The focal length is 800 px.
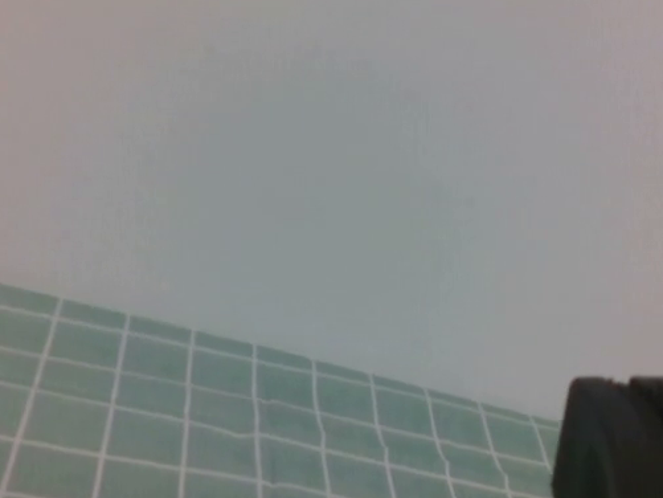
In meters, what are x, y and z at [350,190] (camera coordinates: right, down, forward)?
(0.013, -0.041, 0.561)

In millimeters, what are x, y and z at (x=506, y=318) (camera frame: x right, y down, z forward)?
(135, 54, 622)

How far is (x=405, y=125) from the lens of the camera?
1.771ft

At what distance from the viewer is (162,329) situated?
600 millimetres

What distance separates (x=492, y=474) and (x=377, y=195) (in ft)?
0.73

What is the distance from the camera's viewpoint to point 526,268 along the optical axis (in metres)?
0.60

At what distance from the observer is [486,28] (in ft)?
1.68

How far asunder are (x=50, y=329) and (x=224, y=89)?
8.09 inches

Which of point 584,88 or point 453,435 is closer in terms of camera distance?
point 584,88

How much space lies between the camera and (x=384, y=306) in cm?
61.1

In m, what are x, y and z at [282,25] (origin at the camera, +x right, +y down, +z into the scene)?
(-0.031, -0.140, 0.502)

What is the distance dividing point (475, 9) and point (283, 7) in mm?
120

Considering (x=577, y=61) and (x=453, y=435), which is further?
(x=453, y=435)

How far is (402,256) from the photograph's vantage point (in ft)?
1.94

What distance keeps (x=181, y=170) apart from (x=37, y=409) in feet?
0.59

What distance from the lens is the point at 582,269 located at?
605 millimetres

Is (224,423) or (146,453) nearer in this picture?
(146,453)

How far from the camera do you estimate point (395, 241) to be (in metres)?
0.58

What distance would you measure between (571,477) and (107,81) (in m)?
0.46

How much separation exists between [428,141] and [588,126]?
108 millimetres

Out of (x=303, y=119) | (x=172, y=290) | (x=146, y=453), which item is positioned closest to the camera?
(x=146, y=453)

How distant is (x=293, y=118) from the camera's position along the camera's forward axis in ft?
1.75

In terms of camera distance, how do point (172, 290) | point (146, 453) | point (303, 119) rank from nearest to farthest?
point (146, 453) → point (303, 119) → point (172, 290)
